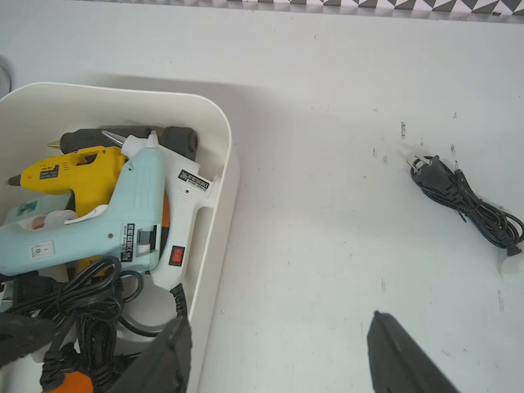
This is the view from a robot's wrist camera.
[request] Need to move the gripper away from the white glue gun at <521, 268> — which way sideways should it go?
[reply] left
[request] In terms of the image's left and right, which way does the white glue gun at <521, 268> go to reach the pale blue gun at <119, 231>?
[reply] left
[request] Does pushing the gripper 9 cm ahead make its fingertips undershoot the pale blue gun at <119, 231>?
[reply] yes
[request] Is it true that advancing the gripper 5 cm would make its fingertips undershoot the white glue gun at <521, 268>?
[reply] yes
